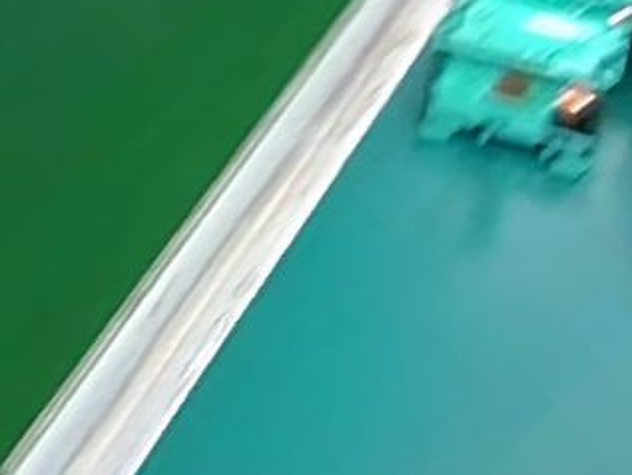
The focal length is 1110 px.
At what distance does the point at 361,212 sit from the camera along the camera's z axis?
47.3 centimetres

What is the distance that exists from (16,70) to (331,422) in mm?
527

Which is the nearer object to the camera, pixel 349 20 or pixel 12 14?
pixel 349 20

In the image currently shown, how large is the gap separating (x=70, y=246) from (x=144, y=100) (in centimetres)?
13.1

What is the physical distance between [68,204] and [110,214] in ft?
0.111

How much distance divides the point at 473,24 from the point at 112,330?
191mm

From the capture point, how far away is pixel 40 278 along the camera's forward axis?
35.95 inches

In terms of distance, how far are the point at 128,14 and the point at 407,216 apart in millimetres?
488

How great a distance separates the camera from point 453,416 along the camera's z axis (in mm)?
469

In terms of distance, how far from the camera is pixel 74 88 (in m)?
0.903

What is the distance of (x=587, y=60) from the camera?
1.457ft

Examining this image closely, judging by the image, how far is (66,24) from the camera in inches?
34.92

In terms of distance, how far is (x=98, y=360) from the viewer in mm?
431

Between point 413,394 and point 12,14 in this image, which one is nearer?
point 413,394

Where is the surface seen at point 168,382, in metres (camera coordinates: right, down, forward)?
(-0.053, 0.052, 0.418)

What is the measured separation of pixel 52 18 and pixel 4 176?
0.130 meters

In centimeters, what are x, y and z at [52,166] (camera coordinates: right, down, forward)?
(-21.0, -5.8, 91.2)

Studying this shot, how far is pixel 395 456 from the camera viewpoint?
1.535ft

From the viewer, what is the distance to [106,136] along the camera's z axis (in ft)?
3.007

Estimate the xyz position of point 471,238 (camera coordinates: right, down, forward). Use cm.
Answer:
(6.7, 0.0, 47.1)
